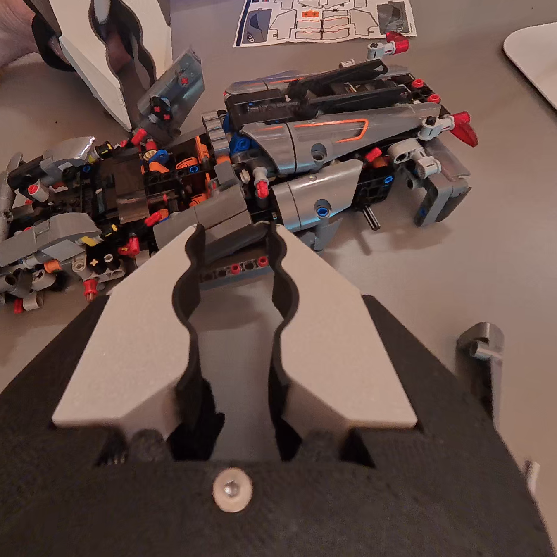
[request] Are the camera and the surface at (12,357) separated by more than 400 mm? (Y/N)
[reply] N
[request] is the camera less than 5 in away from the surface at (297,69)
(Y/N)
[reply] N
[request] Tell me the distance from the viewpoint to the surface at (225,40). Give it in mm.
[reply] ~304 mm
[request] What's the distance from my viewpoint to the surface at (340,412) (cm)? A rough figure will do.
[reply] ~7 cm
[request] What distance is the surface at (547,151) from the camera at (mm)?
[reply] ~229 mm
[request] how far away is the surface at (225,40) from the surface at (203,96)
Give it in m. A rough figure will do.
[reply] ~0.08 m
